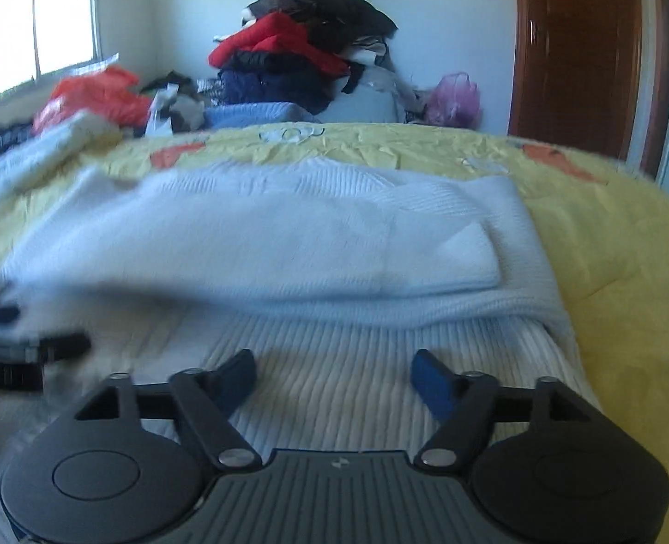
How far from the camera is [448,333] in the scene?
164 mm

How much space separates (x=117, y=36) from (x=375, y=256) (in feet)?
9.400

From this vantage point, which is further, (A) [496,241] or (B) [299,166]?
(B) [299,166]

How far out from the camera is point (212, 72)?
214.4 cm

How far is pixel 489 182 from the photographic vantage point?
258 millimetres

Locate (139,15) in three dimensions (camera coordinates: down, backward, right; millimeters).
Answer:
(-2053, -1836, -1561)

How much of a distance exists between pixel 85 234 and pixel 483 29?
2249 mm

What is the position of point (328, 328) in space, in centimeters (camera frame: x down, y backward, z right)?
(2.9, -17.3, -0.3)

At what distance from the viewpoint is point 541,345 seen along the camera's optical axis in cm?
13.8

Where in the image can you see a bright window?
(29, 28)

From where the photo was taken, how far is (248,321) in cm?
17.9

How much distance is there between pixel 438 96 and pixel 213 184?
1.731 meters

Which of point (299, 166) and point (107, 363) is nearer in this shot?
point (107, 363)

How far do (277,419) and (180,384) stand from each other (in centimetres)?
5.7

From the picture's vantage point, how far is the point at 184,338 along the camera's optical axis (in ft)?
0.554

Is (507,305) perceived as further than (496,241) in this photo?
No

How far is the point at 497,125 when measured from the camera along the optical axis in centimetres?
188.0

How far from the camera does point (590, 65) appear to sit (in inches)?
55.13
